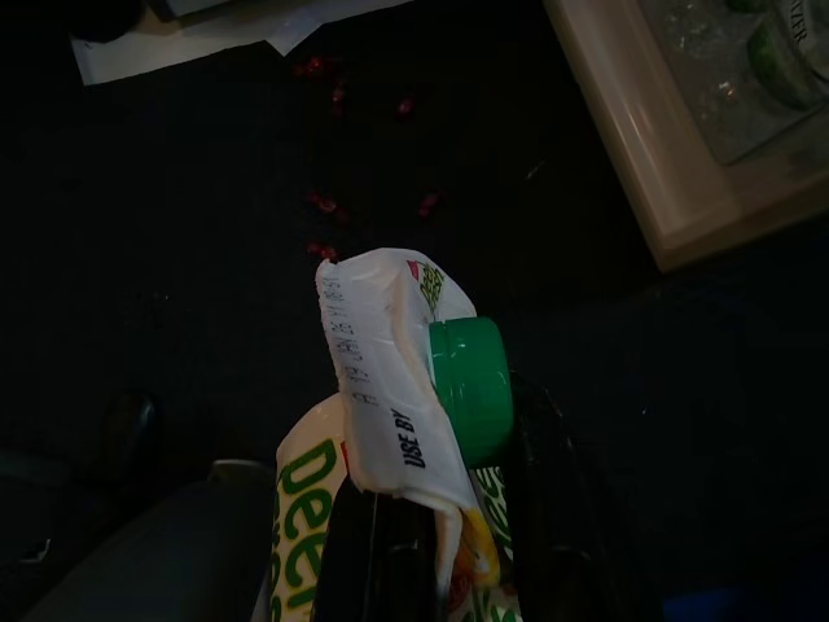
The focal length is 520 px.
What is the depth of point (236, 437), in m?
0.65
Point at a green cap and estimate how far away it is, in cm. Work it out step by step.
Pixel: (468, 346)
Opposite edges: (462, 320), (485, 466)
Size in the image = √((485 − 462)² + (466 − 320)²) = 148 px
Actual size ≈ 2.4 cm
Depth = focal length × actual size / size in the image = 520 × 2.4 / 148 = 8.4 cm
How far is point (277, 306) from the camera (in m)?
0.66
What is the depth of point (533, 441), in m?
0.07
